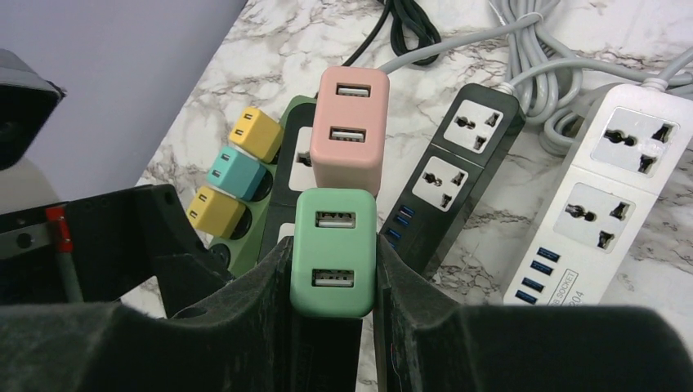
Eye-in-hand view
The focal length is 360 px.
If the green power strip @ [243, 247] and the teal plug @ [333, 263] were towed in a line straight toward the camera, would the teal plug @ [333, 263] be in front?
1. yes
2. no
Answer: 1.
Rotating the picture 90 degrees counterclockwise, which would sit farther left, the green power strip or the yellow plug @ [256, 134]?
1. the green power strip
2. the yellow plug
Answer: 2.
